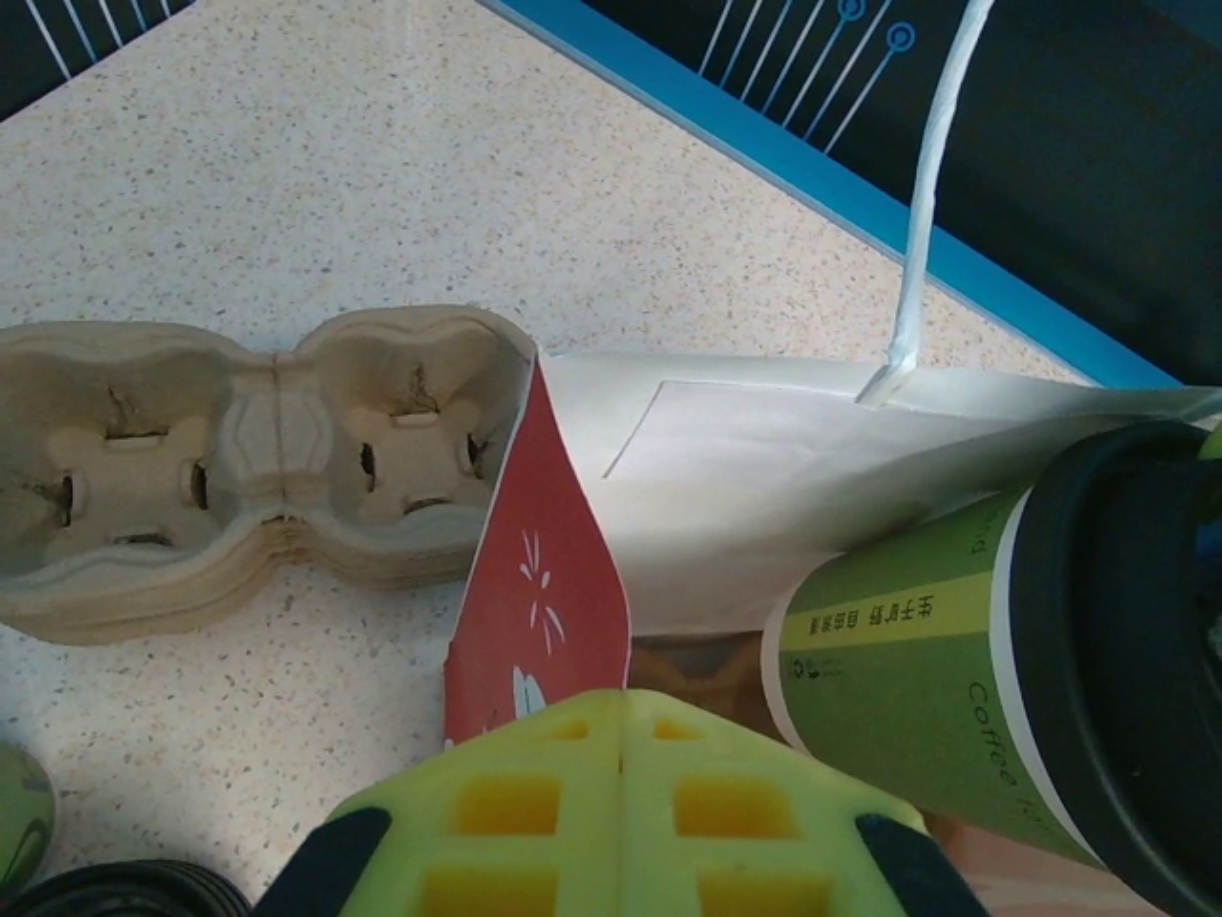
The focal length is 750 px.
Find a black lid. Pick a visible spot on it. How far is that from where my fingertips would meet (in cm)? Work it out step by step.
Where the fingertips would meet: at (621, 730), depth ≈ 9.3 cm
Black lid: at (1117, 673), depth ≈ 11.3 cm
Forward = object depth − fingertip depth = 11.3 − 9.3 = 2.0 cm
Right of the fingertips ≈ 7.6 cm
Down from the fingertips ≈ -0.1 cm
Total distance = √(forward² + right² + down²) = √(2.0² + 7.6² + (-0.1)²) = 7.9 cm
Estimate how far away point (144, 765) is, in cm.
29.4
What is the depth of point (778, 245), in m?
0.490
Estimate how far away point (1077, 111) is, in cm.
44.5
